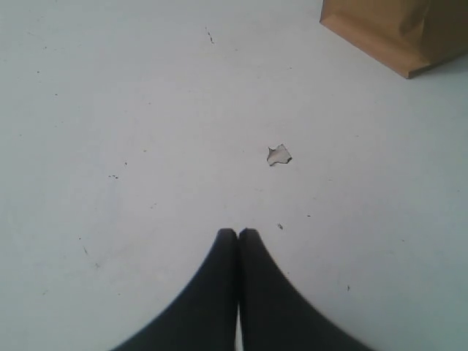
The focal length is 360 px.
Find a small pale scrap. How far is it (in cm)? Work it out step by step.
Position in the image: (278, 155)
Edges: (267, 158), (288, 152)
Size in the image = sqrt((288 - 267)^2 + (158 - 152)^2) = 22 px
True size: about 1.9 cm
Distance = focal length * true size / size in the image = 360 * 1.9 / 22 = 31.1 cm
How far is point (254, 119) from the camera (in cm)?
33.9
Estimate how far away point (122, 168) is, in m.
0.310
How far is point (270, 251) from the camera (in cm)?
24.8
